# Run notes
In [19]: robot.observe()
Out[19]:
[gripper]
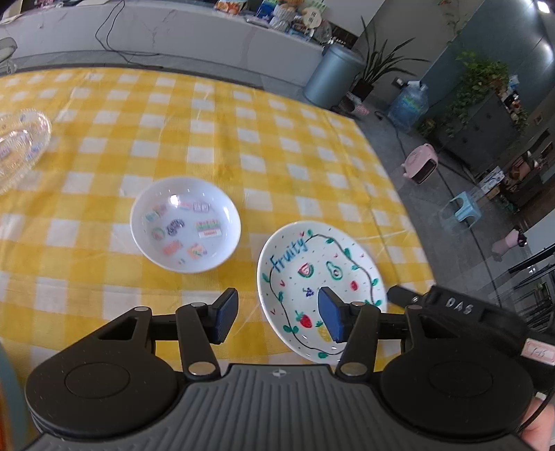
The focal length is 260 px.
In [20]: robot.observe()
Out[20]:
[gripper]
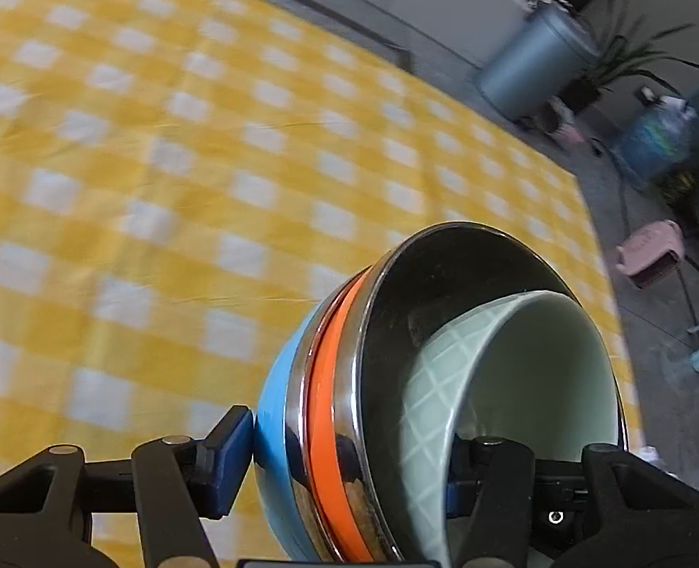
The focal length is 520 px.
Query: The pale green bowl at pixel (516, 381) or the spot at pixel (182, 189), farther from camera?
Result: The spot at pixel (182, 189).
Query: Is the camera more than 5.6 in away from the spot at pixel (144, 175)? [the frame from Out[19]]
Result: Yes.
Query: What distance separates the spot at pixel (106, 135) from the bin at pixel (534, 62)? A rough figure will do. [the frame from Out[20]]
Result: About 58 in.
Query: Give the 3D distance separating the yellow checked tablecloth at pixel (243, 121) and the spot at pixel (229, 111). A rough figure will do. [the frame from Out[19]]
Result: About 1 in.
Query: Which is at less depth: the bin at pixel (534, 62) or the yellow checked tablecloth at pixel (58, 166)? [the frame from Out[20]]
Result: The yellow checked tablecloth.
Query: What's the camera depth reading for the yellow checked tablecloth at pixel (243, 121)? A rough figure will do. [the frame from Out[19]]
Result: About 13 in.
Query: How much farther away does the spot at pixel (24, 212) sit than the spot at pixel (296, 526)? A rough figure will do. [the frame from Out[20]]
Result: About 5 in.
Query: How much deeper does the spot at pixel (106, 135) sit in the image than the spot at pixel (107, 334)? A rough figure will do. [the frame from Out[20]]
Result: About 2 in.
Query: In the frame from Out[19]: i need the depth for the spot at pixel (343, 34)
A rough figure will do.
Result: About 52 in.
